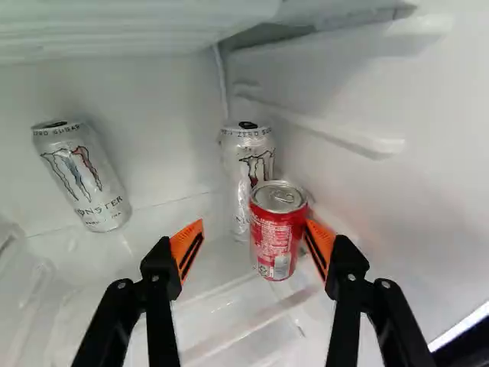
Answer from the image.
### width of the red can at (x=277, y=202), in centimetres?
4.9cm

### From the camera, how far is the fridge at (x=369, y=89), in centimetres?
11.7cm

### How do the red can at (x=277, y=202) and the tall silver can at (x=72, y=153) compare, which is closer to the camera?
the red can

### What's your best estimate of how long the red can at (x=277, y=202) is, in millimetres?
107mm

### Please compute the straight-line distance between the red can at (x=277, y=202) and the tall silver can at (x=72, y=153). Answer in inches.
9.5in

